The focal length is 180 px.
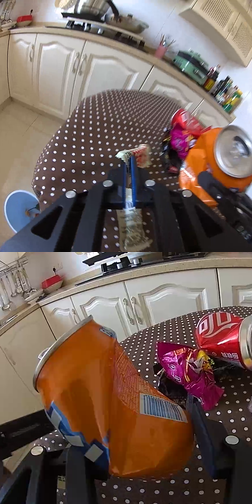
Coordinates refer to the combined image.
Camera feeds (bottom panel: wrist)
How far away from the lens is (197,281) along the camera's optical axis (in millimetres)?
556

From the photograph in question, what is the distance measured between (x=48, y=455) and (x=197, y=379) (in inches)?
5.91

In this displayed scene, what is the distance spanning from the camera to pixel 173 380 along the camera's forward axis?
19.4 cm

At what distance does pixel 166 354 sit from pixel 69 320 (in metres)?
1.09

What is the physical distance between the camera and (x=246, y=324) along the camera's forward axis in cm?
13.5

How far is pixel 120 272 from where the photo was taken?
2.381 feet

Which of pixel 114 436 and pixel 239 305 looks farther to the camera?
pixel 239 305

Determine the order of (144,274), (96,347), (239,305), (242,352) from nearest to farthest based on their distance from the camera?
(96,347), (242,352), (239,305), (144,274)

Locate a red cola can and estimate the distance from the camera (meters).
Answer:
[234,340], 0.143 meters

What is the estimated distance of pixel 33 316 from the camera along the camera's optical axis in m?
1.18

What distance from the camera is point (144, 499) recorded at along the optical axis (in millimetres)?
126

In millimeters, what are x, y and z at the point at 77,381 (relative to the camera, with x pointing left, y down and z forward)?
(21, 1, 75)

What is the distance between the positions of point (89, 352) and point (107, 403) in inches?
0.95

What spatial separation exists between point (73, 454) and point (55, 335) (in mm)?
1455

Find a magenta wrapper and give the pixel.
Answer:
(188, 369)

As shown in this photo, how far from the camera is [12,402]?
1.12 m

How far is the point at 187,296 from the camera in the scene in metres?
0.63

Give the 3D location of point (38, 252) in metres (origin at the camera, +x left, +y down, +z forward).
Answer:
(1.093, -1.348, 1.456)

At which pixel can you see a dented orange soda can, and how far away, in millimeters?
(113, 398), 82 millimeters

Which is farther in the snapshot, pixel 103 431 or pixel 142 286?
pixel 142 286
